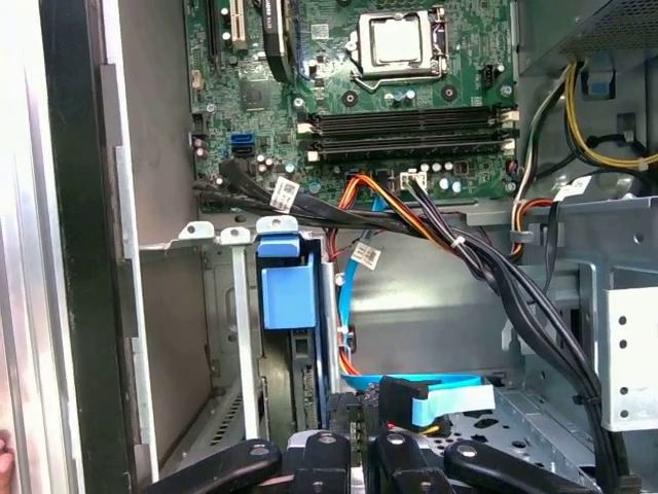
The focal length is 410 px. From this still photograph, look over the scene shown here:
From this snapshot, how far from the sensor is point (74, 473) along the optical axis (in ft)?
1.126

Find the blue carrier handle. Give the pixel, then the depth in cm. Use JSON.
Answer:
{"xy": [286, 292], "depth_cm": 17.3}

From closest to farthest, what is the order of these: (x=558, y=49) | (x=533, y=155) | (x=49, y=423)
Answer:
(x=558, y=49) → (x=533, y=155) → (x=49, y=423)

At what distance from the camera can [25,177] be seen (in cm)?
32.8

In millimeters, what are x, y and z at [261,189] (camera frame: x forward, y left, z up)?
(247, 41, 37)

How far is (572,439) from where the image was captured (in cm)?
24.0

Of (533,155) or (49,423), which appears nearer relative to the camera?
(533,155)

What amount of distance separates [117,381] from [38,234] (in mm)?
242

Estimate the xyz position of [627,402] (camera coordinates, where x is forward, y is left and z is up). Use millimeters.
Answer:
(170, -126, -64)

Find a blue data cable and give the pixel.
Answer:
(441, 396)

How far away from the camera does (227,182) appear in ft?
0.995

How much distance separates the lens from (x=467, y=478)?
0.098 meters

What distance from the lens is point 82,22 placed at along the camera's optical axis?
0.150m

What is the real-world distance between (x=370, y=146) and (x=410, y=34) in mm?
89

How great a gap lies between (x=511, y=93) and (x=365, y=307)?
0.200 metres

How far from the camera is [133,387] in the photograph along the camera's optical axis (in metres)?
0.163

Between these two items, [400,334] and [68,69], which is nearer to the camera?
[68,69]

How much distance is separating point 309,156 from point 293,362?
6.24 inches

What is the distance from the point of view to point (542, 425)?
0.848 feet
